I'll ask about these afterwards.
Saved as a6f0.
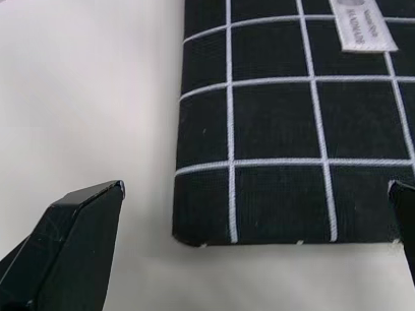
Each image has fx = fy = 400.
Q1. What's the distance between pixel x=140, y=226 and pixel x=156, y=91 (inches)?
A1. 2.9 inches.

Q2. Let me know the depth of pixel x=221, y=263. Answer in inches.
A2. 5.2 inches.

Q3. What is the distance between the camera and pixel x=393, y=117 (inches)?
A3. 5.8 inches.

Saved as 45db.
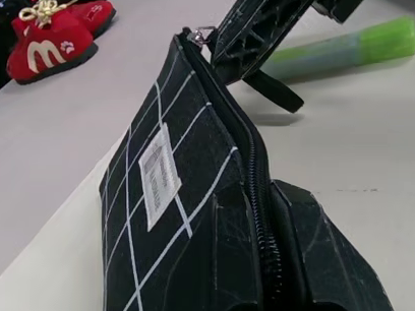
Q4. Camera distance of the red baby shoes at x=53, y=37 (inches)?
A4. 21.2 inches.

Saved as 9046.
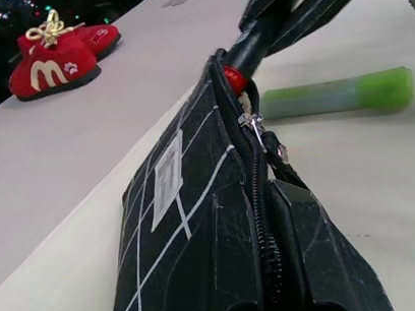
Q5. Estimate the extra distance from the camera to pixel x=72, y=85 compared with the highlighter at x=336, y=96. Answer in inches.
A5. 11.2 inches.

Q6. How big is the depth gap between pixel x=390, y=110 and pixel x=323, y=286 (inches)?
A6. 7.7 inches.

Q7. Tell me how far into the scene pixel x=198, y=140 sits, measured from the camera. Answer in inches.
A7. 5.8 inches.

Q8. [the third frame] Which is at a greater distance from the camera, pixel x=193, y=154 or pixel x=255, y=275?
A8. Pixel x=193, y=154.

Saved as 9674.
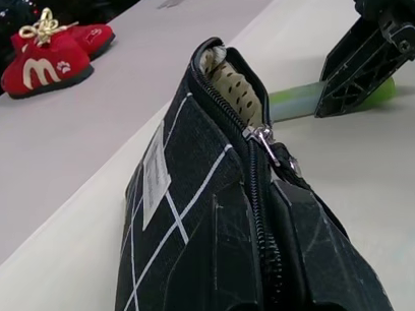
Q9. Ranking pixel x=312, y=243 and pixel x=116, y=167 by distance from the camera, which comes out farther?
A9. Pixel x=116, y=167.

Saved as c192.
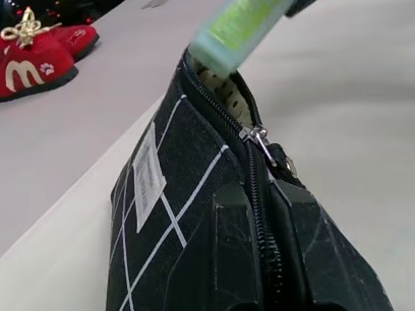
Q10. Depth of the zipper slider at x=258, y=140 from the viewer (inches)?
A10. 4.6 inches.

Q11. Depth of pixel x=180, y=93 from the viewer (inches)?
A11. 6.3 inches.

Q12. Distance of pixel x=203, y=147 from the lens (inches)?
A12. 5.3 inches.

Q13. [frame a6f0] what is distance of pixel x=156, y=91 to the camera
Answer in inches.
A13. 7.6 inches.

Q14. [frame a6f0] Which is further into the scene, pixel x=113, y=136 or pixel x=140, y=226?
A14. Pixel x=113, y=136.

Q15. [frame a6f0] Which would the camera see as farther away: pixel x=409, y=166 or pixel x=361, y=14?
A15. Pixel x=361, y=14.

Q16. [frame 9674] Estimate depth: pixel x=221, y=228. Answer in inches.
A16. 2.7 inches.

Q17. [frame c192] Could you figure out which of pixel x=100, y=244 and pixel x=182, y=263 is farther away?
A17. Pixel x=100, y=244.

